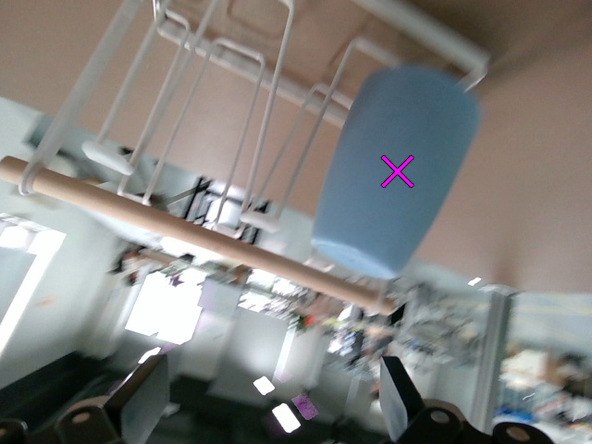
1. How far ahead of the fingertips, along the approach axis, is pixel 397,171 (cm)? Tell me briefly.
Estimated 2.6 cm.
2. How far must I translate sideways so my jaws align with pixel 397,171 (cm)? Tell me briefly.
From here, 6.0 cm to the right.
